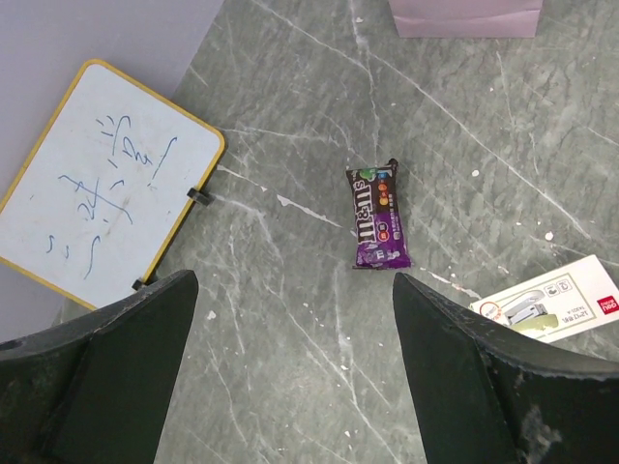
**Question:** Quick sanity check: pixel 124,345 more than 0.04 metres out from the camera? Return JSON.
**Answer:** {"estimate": true}

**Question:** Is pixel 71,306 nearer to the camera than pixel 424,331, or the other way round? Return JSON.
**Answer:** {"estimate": "pixel 424,331"}

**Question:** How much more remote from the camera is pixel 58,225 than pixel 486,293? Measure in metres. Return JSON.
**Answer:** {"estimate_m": 0.129}

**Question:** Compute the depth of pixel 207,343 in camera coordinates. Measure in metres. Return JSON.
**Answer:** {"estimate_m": 0.492}

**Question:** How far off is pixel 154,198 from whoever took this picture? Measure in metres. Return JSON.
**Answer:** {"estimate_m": 0.515}

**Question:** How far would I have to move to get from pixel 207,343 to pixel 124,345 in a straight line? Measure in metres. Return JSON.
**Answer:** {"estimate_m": 0.422}

